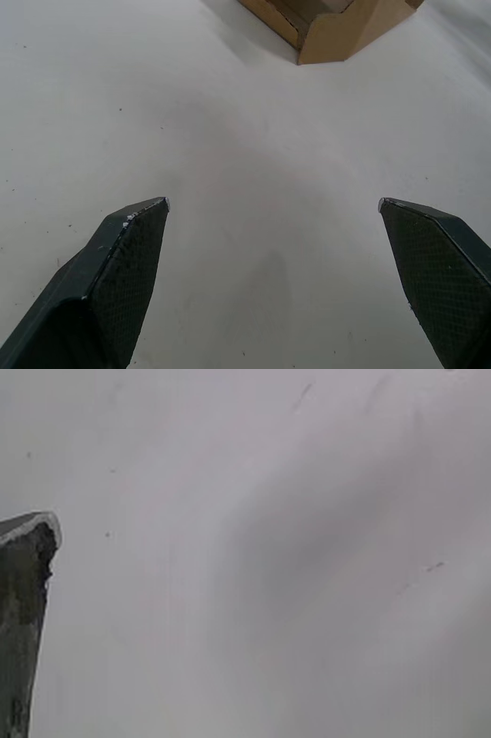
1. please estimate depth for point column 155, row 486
approx. 18.2 cm
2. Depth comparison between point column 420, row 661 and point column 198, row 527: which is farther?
point column 198, row 527
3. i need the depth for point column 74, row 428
approx. 20.3 cm
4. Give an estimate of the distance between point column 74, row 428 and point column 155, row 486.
approx. 3.7 cm
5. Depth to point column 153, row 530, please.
approx. 17.7 cm
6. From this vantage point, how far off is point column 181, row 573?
approx. 16.9 cm
